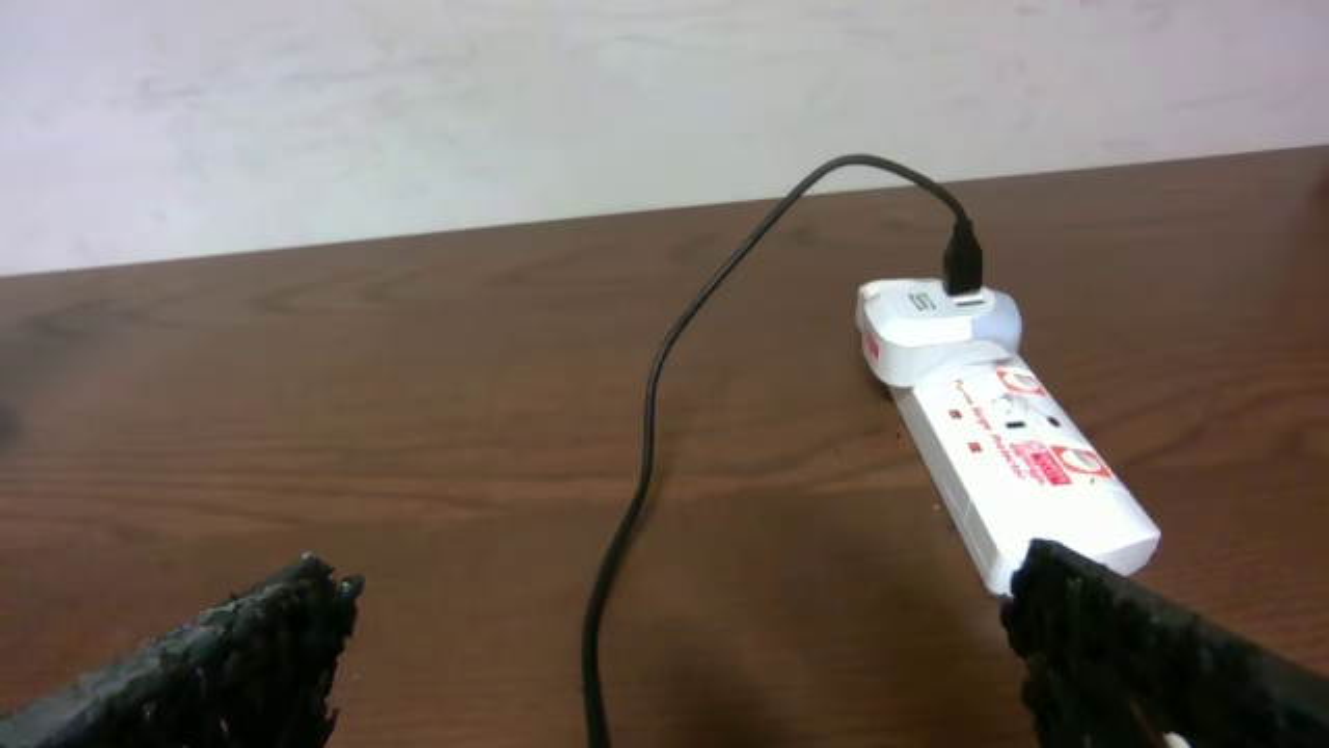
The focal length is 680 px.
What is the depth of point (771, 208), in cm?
57.9
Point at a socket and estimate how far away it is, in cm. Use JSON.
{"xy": [1014, 449], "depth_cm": 28.3}
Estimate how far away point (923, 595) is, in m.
0.26
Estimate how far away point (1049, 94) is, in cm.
54.7
